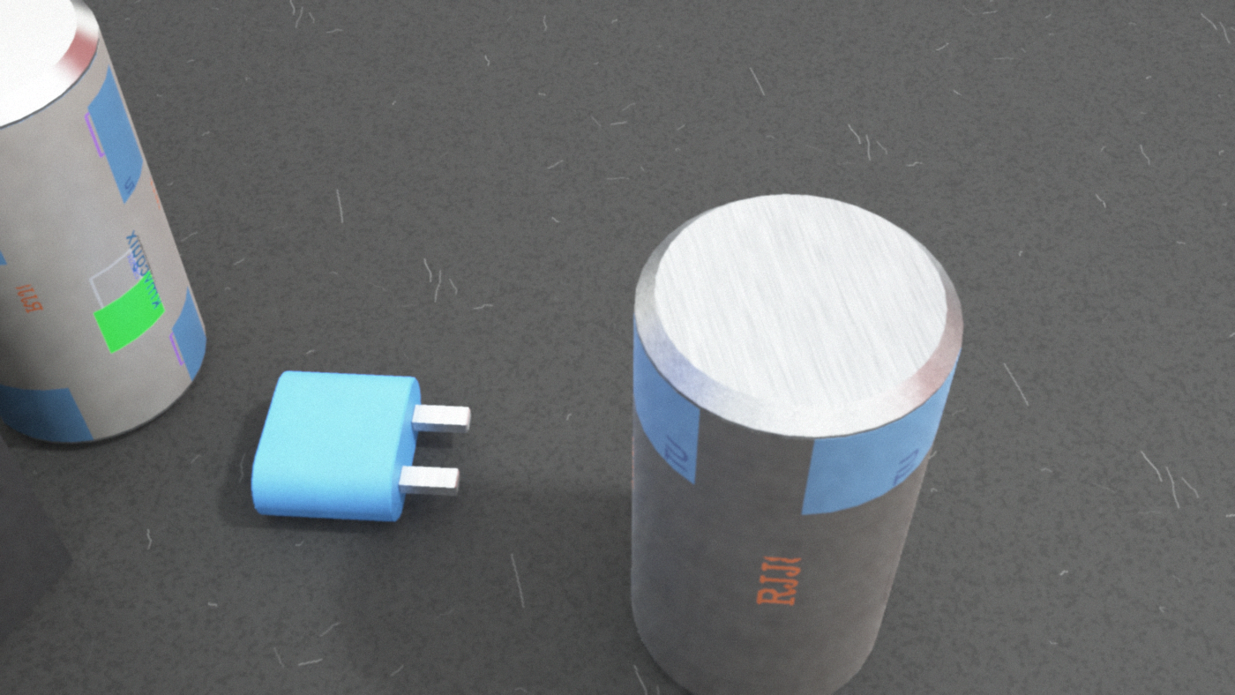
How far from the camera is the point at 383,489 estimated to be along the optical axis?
14.21 inches

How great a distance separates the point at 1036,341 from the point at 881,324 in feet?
0.586

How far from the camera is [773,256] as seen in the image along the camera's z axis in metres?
0.273

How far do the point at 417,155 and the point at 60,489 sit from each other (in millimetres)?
170

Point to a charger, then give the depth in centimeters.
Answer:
(348, 447), 36.6 centimeters

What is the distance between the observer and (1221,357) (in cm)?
41.5

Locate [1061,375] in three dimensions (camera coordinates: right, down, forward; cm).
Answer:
(13.7, 0.9, 41.0)

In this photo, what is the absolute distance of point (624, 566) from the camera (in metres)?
0.366

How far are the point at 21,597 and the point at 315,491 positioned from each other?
0.264 ft

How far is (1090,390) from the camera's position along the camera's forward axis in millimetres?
407

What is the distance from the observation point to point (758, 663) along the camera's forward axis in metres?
0.314

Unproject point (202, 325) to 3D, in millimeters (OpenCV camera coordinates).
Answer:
(-129, -7, 413)

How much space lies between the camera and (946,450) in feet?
1.285

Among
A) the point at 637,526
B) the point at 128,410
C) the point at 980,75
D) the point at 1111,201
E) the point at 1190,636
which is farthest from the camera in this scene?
the point at 980,75

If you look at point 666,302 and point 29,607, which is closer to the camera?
point 666,302

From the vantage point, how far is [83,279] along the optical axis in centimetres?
34.8

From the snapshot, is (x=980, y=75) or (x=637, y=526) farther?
(x=980, y=75)

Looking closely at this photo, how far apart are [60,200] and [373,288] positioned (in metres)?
0.122
